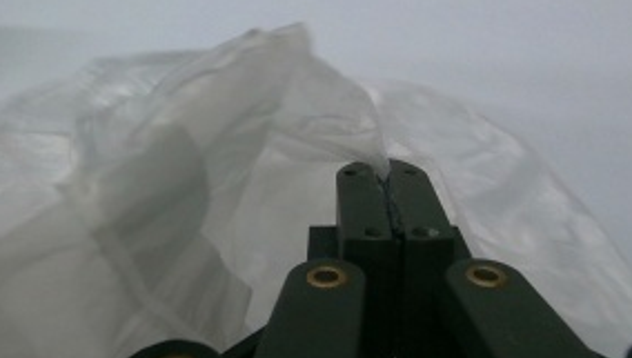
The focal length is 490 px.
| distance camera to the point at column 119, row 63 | 9.5 inches |
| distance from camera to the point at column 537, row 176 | 5.6 inches |
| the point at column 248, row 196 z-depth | 7.1 inches |
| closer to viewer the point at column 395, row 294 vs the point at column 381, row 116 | the point at column 395, row 294 |
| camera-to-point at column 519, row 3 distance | 7.3 inches |
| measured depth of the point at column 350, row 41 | 7.9 inches |
